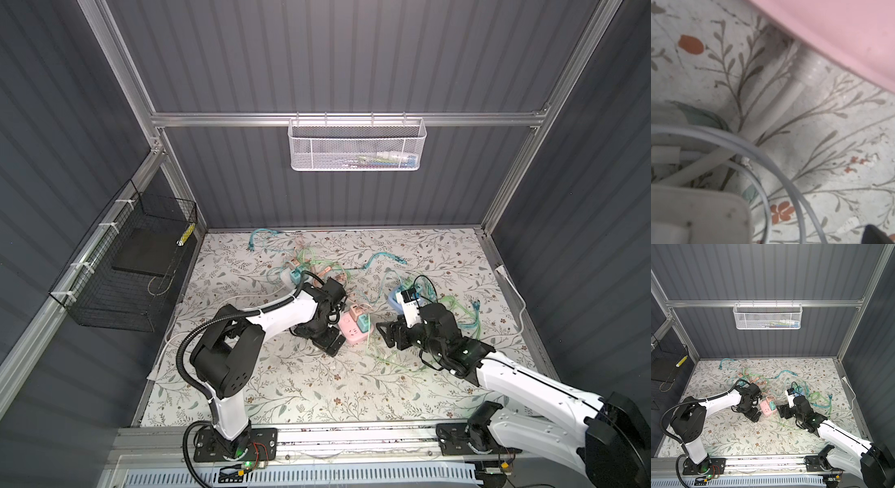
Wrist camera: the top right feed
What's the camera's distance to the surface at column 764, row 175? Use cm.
It's roughly 11.2 centimeters from the lens.
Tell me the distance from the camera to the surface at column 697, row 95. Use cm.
Estimated at 8.9 centimeters.
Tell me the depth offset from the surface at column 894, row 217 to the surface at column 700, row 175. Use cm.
I'd say -4.6 centimeters.
